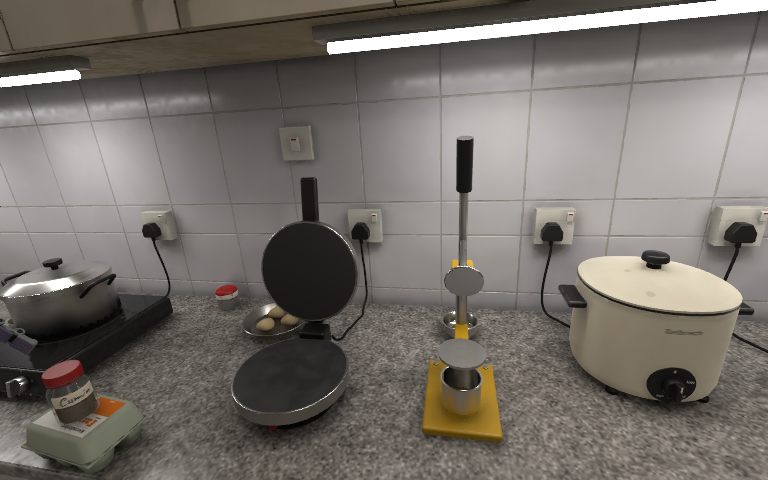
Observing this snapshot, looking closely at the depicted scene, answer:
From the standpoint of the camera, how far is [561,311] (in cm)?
93.7

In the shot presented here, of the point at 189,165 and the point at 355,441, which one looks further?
the point at 189,165

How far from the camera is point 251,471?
549 millimetres

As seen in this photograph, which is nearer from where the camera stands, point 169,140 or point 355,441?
point 355,441

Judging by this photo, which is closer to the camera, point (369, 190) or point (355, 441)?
point (355, 441)

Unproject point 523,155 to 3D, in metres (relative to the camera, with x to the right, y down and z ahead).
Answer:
(0.328, -0.199, 0.831)

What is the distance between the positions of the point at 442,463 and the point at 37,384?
815 mm

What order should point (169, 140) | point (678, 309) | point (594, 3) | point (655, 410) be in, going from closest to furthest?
1. point (594, 3)
2. point (678, 309)
3. point (655, 410)
4. point (169, 140)

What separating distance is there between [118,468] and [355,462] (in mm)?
382

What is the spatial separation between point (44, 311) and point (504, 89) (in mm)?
1140

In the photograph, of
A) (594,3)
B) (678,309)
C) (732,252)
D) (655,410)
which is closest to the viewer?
(594,3)

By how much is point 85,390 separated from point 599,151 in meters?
1.090

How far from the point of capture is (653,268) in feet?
2.129

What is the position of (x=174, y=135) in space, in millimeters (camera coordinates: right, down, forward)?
(-585, -292, 986)

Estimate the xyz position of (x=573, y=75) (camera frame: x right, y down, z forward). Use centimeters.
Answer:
(40.8, -35.4, 76.0)

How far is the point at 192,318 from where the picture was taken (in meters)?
1.010

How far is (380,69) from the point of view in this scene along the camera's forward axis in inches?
32.66

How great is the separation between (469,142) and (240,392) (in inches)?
22.48

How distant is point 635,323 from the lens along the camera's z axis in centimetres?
59.3

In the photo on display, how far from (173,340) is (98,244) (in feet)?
1.762

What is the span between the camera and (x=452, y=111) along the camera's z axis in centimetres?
82.9

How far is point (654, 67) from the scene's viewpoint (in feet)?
2.390

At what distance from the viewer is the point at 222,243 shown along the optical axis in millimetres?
1072
